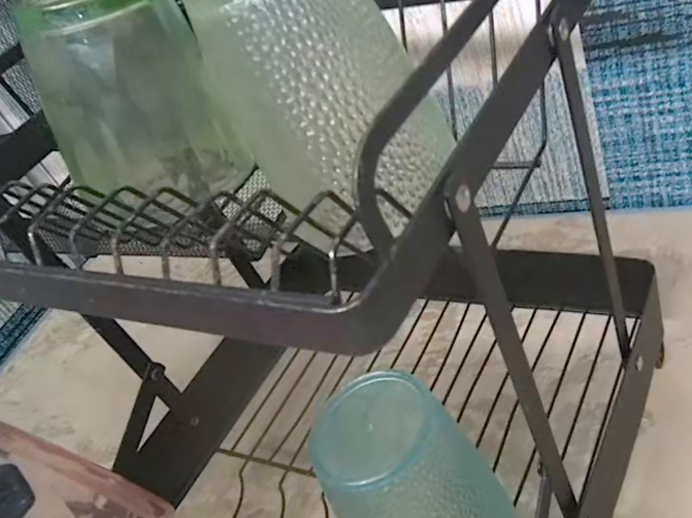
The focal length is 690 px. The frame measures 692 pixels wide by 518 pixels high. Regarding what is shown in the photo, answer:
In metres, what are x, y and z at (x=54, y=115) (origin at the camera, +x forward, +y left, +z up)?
(0.338, 0.122, 0.057)

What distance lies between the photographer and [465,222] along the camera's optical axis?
0.21 meters

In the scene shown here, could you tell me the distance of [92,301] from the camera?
0.843 feet

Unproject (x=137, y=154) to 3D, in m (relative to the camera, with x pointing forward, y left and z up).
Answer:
(0.332, 0.087, 0.041)

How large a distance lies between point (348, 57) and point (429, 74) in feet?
0.19

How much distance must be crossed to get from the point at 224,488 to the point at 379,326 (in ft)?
1.07

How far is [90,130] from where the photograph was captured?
13.06 inches

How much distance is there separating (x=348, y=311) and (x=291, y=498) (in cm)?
29.5

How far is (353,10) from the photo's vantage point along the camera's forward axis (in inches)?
9.78

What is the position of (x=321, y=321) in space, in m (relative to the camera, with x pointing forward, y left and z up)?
(0.188, 0.005, -0.016)

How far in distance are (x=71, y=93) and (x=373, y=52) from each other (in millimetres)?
143

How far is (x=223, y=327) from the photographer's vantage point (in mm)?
218

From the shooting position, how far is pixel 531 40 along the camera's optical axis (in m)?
0.25

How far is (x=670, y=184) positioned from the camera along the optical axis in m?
0.53

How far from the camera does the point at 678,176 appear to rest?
522mm

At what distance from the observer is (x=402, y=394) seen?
300mm

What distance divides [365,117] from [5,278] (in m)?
0.14

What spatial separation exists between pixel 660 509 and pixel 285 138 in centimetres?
27.0
